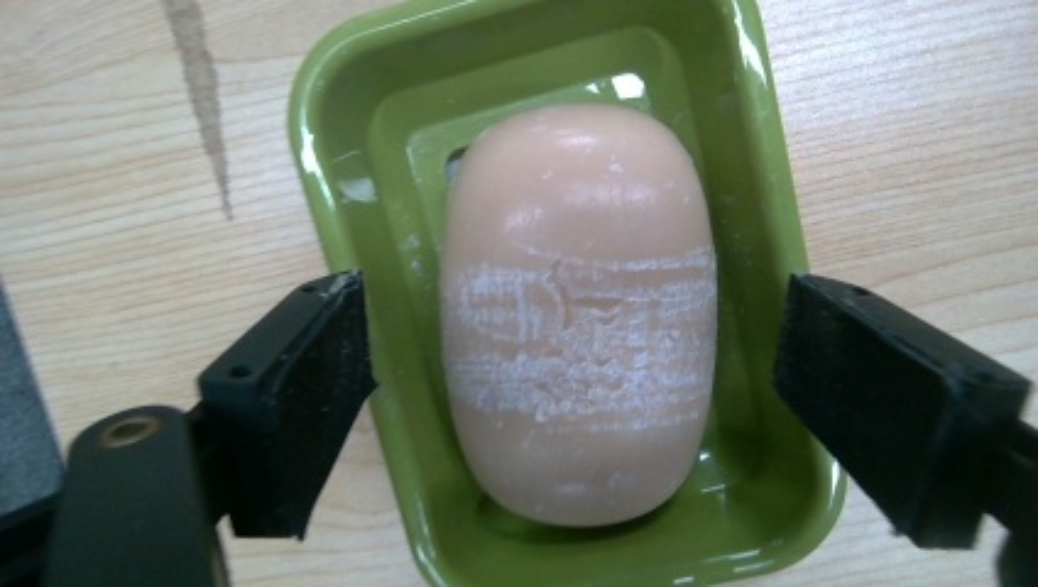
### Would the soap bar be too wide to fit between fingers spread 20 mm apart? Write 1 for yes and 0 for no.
1

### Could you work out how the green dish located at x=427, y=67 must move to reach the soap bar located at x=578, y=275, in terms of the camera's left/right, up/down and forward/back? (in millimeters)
29 mm to the right, 45 mm down, 27 mm back

